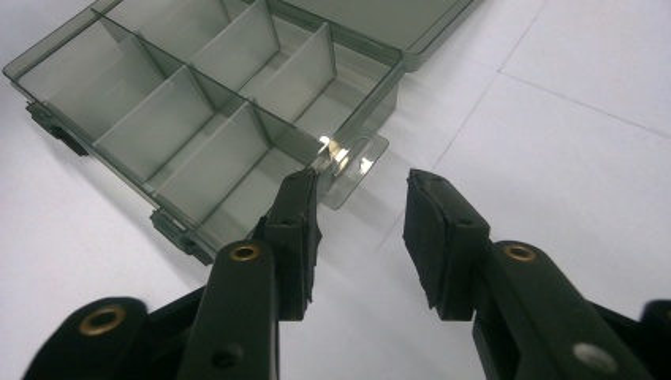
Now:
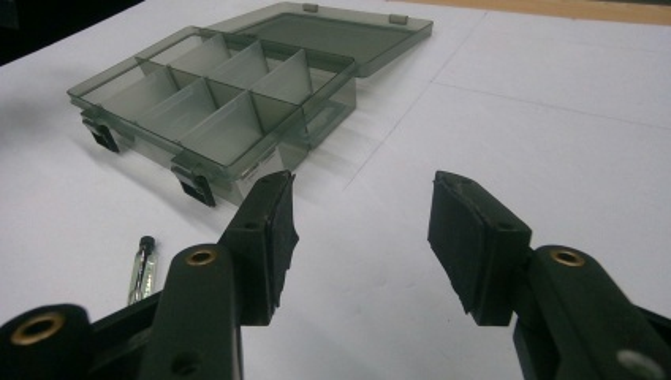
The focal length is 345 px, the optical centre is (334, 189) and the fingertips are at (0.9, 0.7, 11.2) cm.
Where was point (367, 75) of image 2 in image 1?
[416, 68]
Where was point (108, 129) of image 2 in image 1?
[66, 132]
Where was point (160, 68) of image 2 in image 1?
[128, 36]
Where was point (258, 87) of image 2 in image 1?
[265, 96]
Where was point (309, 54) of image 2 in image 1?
[335, 33]
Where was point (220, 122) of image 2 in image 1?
[214, 151]
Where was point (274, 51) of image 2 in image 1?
[286, 13]
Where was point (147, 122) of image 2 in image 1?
[117, 146]
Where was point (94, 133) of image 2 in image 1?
[49, 132]
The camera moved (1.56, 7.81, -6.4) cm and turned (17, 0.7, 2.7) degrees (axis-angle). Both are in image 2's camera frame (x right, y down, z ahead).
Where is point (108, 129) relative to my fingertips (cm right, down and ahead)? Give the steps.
Match in image 1: (66, 132)
Lens distortion: small
Corrected for the turn = (66, 132) rotated by (-17, -0.7, -2.7) degrees = (59, 248)
Disparity in y = 248 - 129 = 119 px
Pixels from centre = 248 - 189 = 59 px
Depth = (focal length * move down - pixels from centre * move ahead) / disparity = (345 * 7.81 - 59 * (-6.4)) / 119 = (2694.45 - (-377.6)) / 119 = 3072.05 / 119 = 25.8 cm
Right of the camera: about -17.1 cm
Down from the camera: about -4.6 cm
From the fingertips = (right, down, depth) - fingertips = (-17.1, -4.6, 25.8) - (0.9, 0.7, 11.2) = (-18.0, -5.3, 14.6) cm
Between the fingers? no
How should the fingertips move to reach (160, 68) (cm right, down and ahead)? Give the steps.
Match in image 1: (128, 36)
Lens distortion: small
Corrected for the turn = (128, 36) rotated by (-17, -0.7, -2.7) degrees = (134, 155)
Disparity in y = 155 - 68 = 87 px
Pixels from centre = 155 - 189 = -34 px
Depth = (focal length * move down - pixels from centre * move ahead) / disparity = (345 * 7.81 - (-34) * (-6.4)) / 87 = (2694.45 - 217.6) / 87 = 2476.85 / 87 = 28.5 cm
Right of the camera: about -14.6 cm
Down from the camera: about -10.0 cm
From the fingertips = (right, down, depth) - fingertips = (-14.6, -10.0, 28.5) - (0.9, 0.7, 11.2) = (-15.5, -10.7, 17.3) cm
Between the fingers? no
